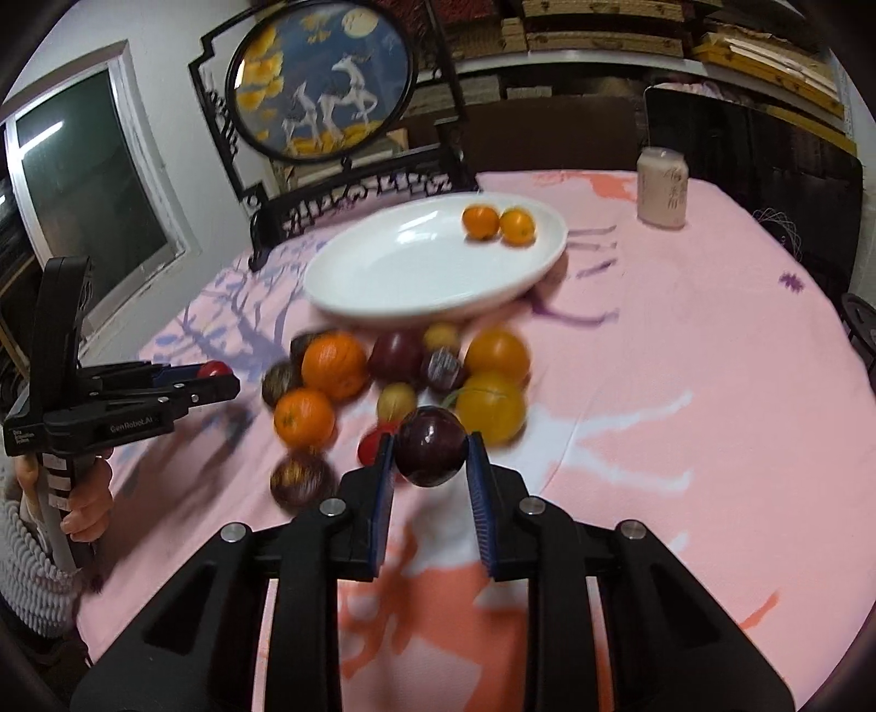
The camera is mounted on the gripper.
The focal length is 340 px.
How far apart, point to point, are the pale can located at (662, 185) and the dark purple plum located at (432, 453)?
Answer: 37.3 cm
Grasp planning: width of the dark purple plum?
Answer: 2.8 cm
Guess how far the dark purple plum is from the lens.
Answer: 11.1 cm
